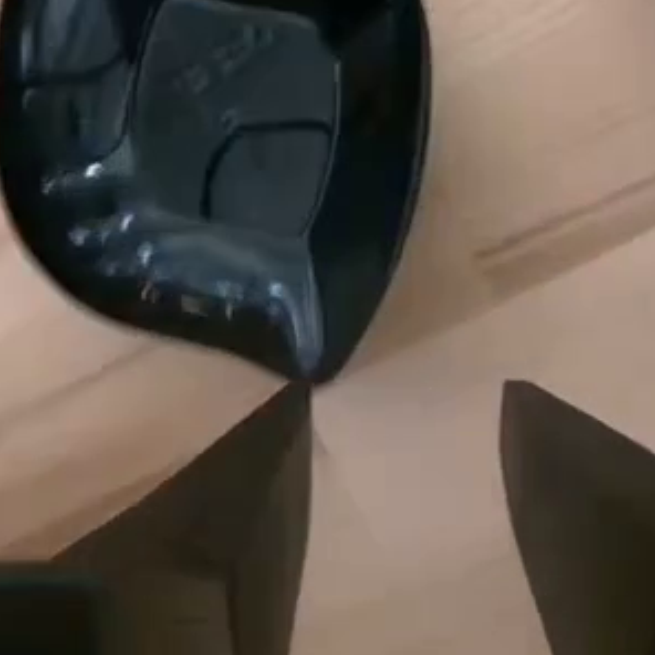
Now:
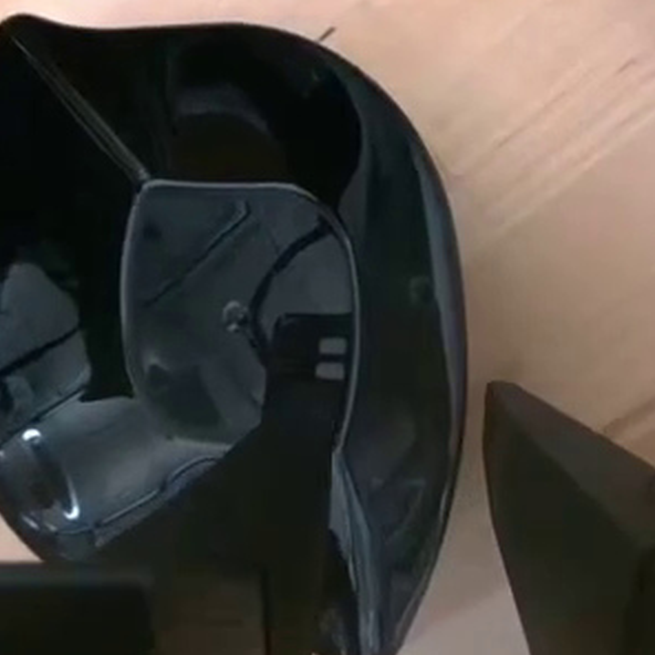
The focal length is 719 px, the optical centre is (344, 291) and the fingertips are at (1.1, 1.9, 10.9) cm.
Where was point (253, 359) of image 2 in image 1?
[243, 159]
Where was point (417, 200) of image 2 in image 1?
[414, 55]
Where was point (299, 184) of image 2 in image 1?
[315, 20]
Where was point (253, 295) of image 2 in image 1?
[250, 107]
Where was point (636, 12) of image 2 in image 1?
out of view
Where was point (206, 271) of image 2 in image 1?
[213, 79]
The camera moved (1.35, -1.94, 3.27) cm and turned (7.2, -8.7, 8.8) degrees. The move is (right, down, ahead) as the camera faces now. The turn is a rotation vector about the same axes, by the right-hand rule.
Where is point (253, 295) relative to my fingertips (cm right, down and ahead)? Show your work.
Match in image 1: (250, 107)
Lens distortion: small
With the camera's turn undone = (250, 107) rotated by (-7.2, 8.7, -8.8) degrees = (341, 210)
Disparity in x = 341 - 253 = 88 px
Pixels from centre = 341 - 344 = -3 px
Depth = (focal length × move right - pixels from centre × move ahead) / disparity = (719 × 1.35 - (-3) × 3.27) / 88 = (970.65 - (-9.81)) / 88 = 980.46 / 88 = 11.1 cm
Right of the camera = (x - centre x) × depth / focal length = (253 - 344) × 11.1 / 719 = -1.4 cm
Down from the camera = (y - centre y) × depth / focal length = (295 - 291) × 11.1 / 719 = 0.1 cm
From the fingertips = (right, down, depth) - fingertips = (-1.4, 0.1, 11.1) - (1.1, 1.9, 10.9) = (-2.5, -1.8, 0.2) cm
Between the fingers? maybe
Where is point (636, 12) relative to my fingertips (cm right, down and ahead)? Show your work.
Match in image 1: out of view, so can't triangulate
Depth by eye ≈ 10.6 cm
Right of the camera = (x - centre x) × depth / focal length = (636 - 344) × 10.6 / 719 = 4.3 cm
Down from the camera = (y - centre y) × depth / focal length = (12 - 291) × 10.6 / 719 = -4.1 cm
From the fingertips = (right, down, depth) - fingertips = (4.3, -4.1, 10.6) - (1.1, 1.9, 10.9) = (3.2, -6.0, -0.3) cm
Between the fingers? no
